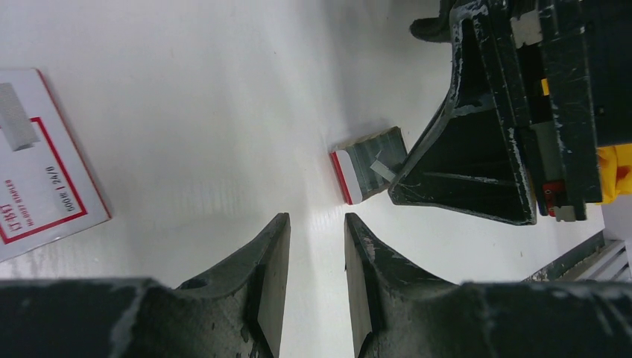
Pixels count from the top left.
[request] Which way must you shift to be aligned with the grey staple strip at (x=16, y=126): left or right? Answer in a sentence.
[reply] It's left for the grey staple strip at (x=16, y=126).
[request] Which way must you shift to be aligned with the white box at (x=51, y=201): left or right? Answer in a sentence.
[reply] It's left for the white box.
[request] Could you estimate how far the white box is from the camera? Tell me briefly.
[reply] Somewhere near 12.6 centimeters.
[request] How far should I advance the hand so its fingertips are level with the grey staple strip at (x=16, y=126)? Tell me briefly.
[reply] 1.4 centimeters ahead.
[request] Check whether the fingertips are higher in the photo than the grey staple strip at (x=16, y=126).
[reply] No.
